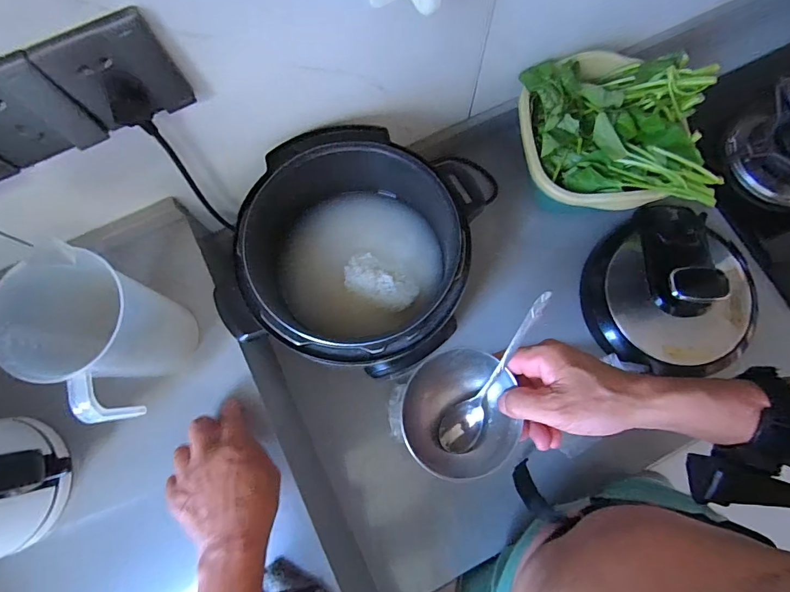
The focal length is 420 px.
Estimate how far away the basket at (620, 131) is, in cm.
62.5
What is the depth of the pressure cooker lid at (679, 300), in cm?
63.4
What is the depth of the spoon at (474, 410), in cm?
37.8
